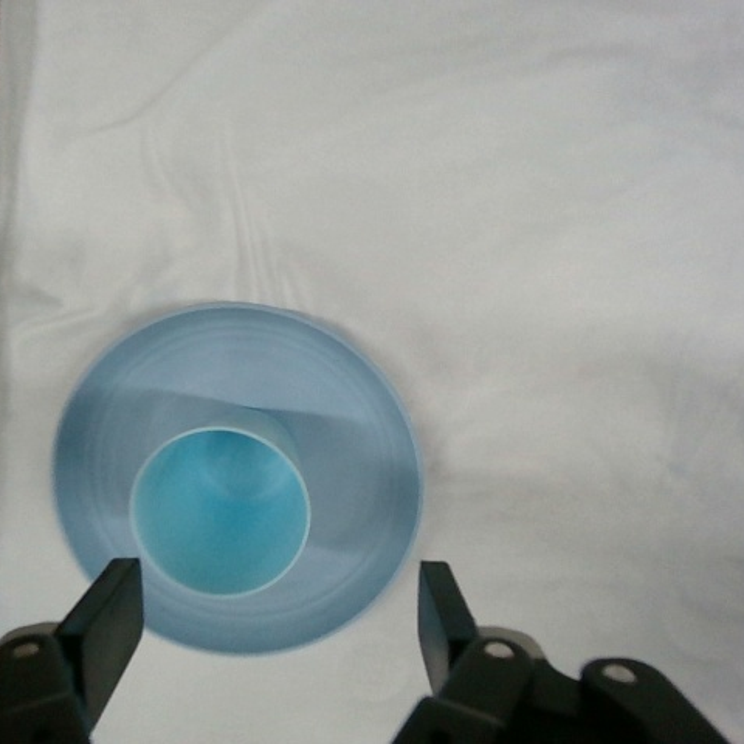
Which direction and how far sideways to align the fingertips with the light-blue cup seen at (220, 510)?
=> Left 0.040 meters
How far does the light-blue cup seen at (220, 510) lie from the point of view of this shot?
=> Approximately 0.313 meters
